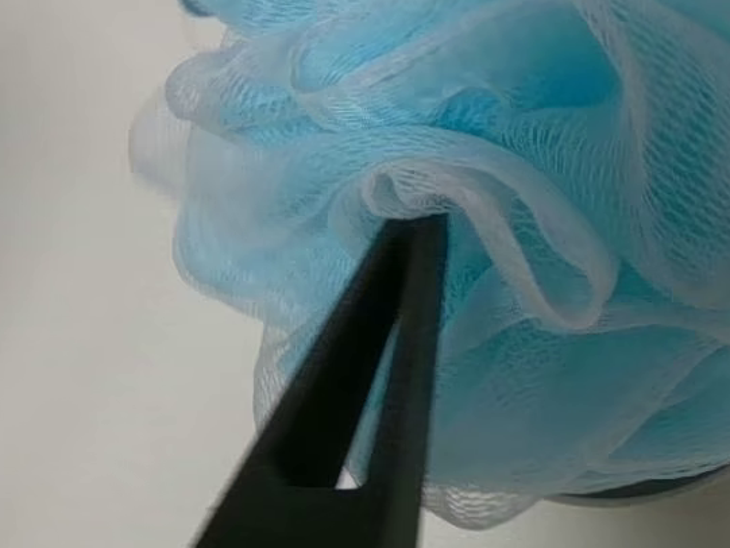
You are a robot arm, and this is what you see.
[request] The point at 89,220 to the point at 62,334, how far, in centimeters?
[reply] Estimated: 4.3 cm.
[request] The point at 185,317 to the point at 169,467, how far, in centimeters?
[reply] Estimated: 5.1 cm.
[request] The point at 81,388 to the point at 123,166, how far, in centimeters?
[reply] Estimated: 8.4 cm.
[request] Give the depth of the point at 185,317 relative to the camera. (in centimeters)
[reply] 31.9 cm, roughly.
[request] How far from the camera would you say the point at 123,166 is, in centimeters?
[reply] The point at 123,166 sits about 34.9 cm away.
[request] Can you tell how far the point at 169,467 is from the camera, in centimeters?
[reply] Around 30.1 cm.
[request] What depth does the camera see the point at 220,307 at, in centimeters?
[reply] Roughly 31.6 cm from the viewpoint.
